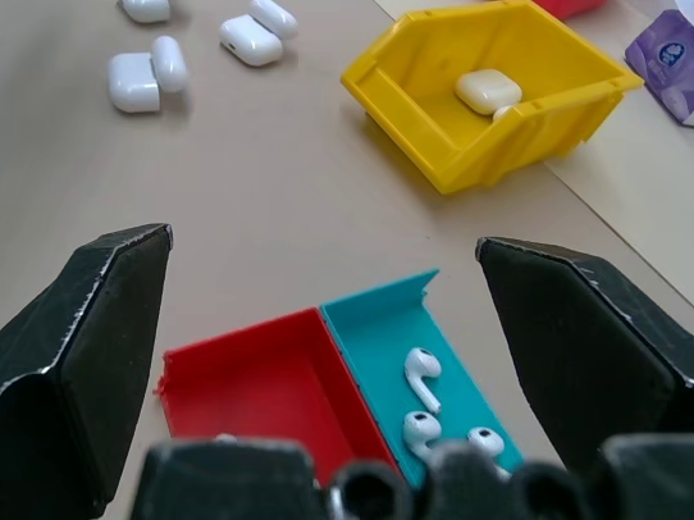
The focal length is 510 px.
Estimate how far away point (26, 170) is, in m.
0.285
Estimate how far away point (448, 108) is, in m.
0.411
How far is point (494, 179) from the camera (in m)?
0.336
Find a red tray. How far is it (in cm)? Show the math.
Position in the image: (274, 378)
Opposite edges: (191, 436), (357, 385)
Size in pixels = sqrt((357 - 191)^2 + (436 - 385)^2) = 174 px
Actual size ≈ 7.1 cm
Distance = focal length * actual size / size in pixels = 510 * 7.1 / 174 = 20.8 cm
